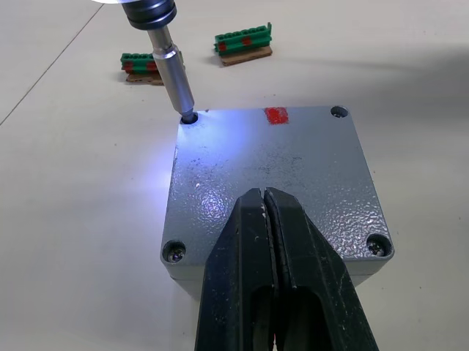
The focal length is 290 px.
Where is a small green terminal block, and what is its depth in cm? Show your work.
Location: (246, 39)
Edge pixels: (215, 47), (270, 33)
Size in pixels = sqrt((270 - 215)^2 + (47 - 33)^2) = 57 px
Actual size ≈ 4.5 cm
Depth = focal length * actual size / size in pixels = 290 * 4.5 / 57 = 22.9 cm
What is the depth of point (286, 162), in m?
0.11
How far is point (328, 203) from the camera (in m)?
0.10
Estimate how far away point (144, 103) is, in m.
0.21
